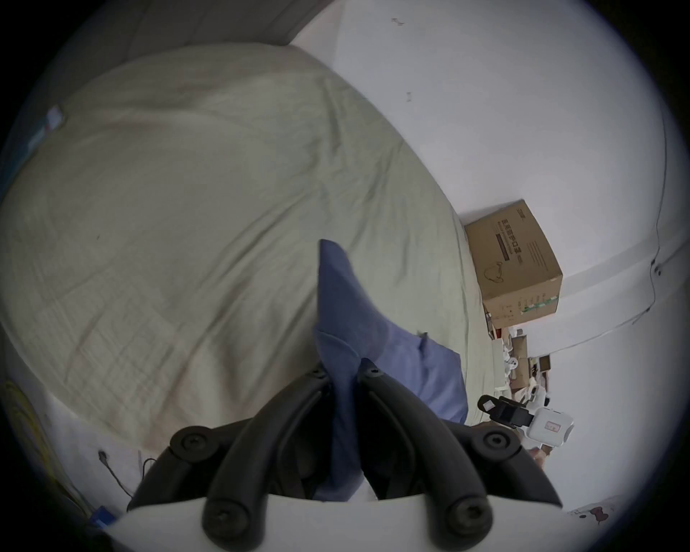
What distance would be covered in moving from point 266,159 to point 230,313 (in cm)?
18.1

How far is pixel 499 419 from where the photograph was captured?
256 millimetres

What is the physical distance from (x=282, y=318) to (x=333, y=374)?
9.3cm

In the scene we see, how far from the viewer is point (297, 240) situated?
0.676 feet

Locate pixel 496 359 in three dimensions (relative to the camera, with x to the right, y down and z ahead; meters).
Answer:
(0.828, 0.451, 0.859)

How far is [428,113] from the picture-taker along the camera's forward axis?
2.362 ft

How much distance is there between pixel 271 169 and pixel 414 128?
0.95 m

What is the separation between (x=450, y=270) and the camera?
0.58 metres

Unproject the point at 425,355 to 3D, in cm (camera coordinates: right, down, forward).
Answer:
(13.3, 13.2, 30.9)

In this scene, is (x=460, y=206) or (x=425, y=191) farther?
(x=460, y=206)

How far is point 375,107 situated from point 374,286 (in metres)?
0.93

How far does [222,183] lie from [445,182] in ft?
3.98

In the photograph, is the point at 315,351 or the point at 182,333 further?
the point at 315,351

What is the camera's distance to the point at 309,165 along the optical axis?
0.845 ft

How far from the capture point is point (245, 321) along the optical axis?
0.14 m

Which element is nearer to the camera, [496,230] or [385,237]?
[385,237]

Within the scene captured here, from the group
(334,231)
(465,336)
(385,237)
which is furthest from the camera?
(465,336)

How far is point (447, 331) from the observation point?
0.43 meters

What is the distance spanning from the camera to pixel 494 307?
0.96 meters

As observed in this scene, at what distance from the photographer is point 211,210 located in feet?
0.48

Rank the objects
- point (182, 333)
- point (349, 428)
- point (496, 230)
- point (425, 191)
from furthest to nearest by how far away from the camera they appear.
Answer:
point (496, 230) > point (425, 191) > point (182, 333) > point (349, 428)

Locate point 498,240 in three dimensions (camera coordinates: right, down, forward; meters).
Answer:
(0.933, -0.220, 1.005)

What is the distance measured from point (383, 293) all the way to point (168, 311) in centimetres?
25.3
